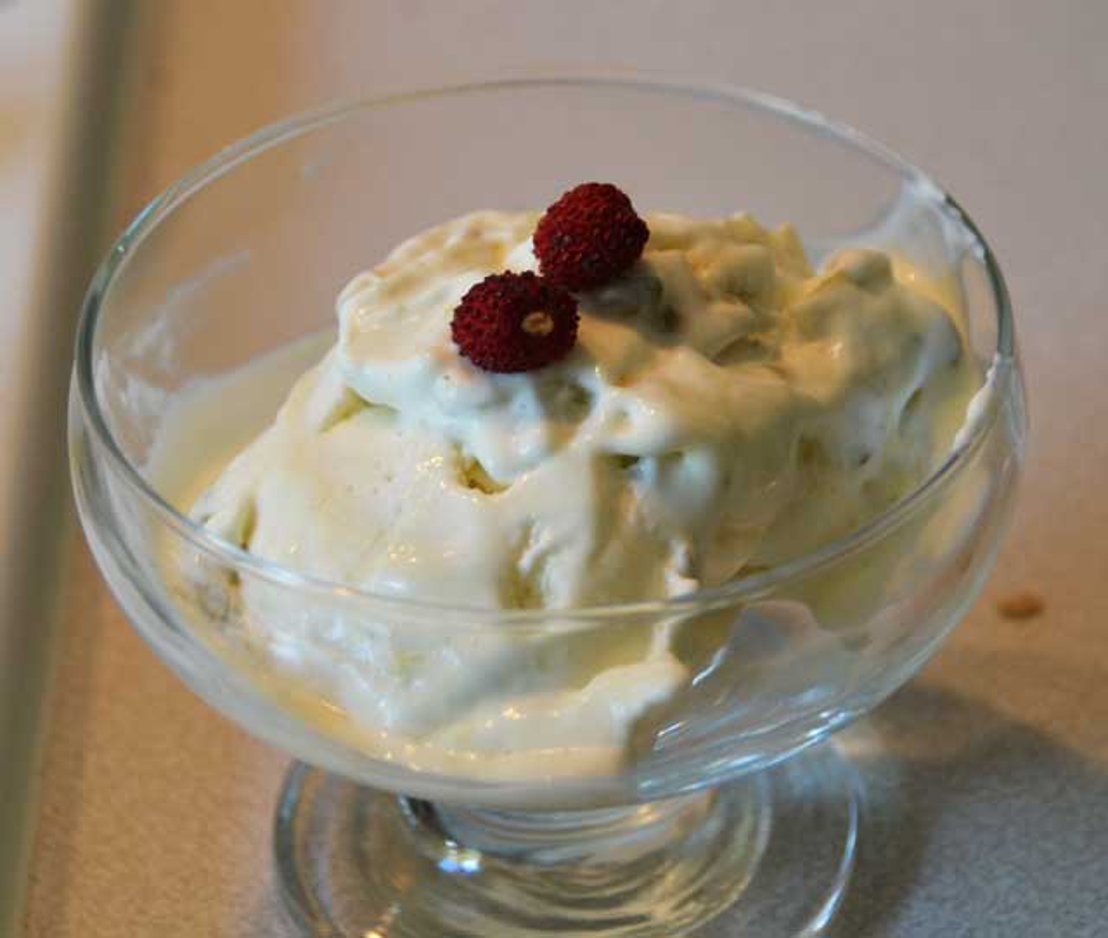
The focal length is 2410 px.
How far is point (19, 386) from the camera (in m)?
0.350
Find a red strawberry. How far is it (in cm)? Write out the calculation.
Pixel: (515, 322)
Endpoints: (450, 327), (577, 317)
Apparent size = sqrt((577 - 450)**2 + (327 - 317)**2) = 127 px
True size ~ 1.4 cm
Distance from the camera = focal length * true size / apparent size = 2410 * 1.4 / 127 = 26.6 cm
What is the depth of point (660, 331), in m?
0.268
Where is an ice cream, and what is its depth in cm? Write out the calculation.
Pixel: (579, 475)
Endpoints: (246, 620), (953, 308)
Apparent size = sqrt((953 - 246)**2 + (620 - 308)**2) = 773 px
True size ~ 8.4 cm
Distance from the camera = focal length * true size / apparent size = 2410 * 8.4 / 773 = 26.2 cm
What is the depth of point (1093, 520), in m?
0.338
